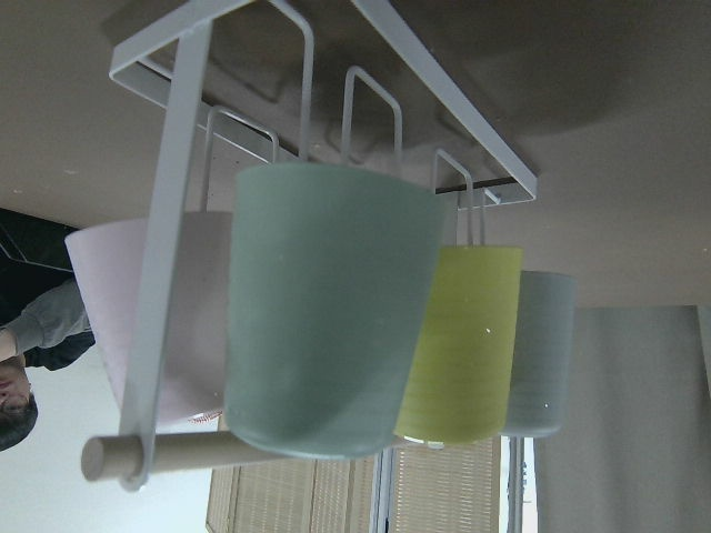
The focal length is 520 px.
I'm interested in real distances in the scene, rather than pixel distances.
From pixel (x=531, y=109) to pixel (x=48, y=221) it is 0.519 meters.
The distance between the lens and pixel (x=48, y=221) is 0.560 meters.
Pixel (x=642, y=495) lies at roughly 1.198 meters from the camera.
From the look of it, pixel (x=427, y=452) is 1.434 meters from the camera.
In camera coordinates, pixel (x=422, y=269) has a depth of 0.162 meters.
